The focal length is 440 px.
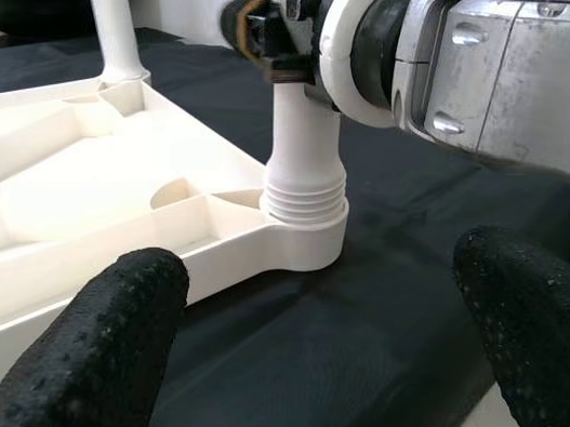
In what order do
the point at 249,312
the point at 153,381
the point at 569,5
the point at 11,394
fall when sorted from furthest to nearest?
the point at 249,312 → the point at 569,5 → the point at 153,381 → the point at 11,394

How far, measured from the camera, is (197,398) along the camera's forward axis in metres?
0.20

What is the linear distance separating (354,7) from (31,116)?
35.5cm

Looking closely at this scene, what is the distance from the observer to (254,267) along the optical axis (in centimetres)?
26.3

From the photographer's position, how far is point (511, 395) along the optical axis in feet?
0.25

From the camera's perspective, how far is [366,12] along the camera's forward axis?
16.3 centimetres

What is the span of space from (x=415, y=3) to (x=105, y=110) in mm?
371

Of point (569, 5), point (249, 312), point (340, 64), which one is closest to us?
point (569, 5)

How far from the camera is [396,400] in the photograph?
0.668 ft

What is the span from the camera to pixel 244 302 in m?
0.25

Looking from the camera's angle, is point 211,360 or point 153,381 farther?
point 211,360

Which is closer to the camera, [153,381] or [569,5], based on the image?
[153,381]

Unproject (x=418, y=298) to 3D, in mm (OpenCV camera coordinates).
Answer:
(80, 51, 257)

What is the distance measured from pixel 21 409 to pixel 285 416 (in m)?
0.16

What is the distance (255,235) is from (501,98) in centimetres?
16.2

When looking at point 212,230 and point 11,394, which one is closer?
point 11,394

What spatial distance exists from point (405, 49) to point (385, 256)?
172 mm

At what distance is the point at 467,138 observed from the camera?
134 millimetres

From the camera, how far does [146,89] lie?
48.4cm

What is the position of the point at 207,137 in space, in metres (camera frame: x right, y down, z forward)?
(-0.065, -0.064, 0.368)

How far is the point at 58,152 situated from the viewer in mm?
408

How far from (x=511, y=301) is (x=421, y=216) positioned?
26.5cm

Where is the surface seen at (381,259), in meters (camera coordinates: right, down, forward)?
(0.065, 0.031, 0.287)
